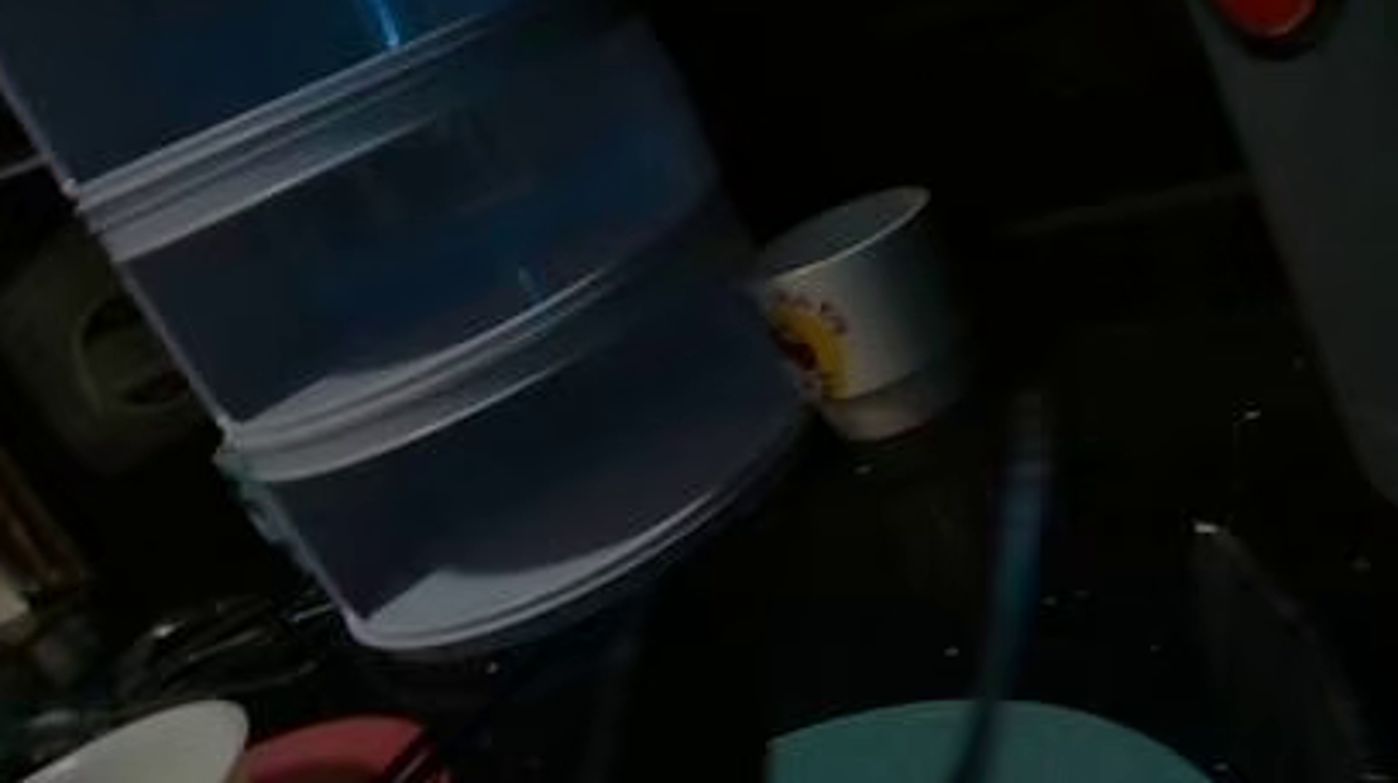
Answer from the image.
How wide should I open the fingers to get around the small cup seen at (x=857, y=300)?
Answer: 6.9 cm
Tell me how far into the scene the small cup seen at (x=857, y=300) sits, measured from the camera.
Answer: 53.5 cm
